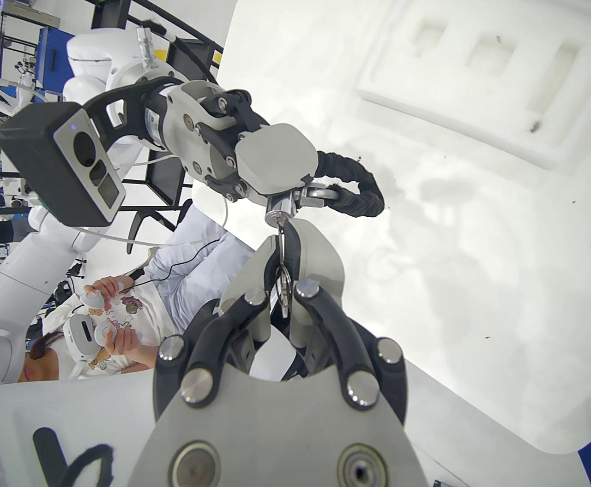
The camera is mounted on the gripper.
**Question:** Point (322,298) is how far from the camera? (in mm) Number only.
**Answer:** 79

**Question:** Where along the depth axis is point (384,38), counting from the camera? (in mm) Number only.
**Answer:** 338

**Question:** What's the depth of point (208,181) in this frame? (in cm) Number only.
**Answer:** 18.8

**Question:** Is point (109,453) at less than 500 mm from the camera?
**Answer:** yes

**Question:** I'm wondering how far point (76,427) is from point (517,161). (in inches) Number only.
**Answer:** 26.2

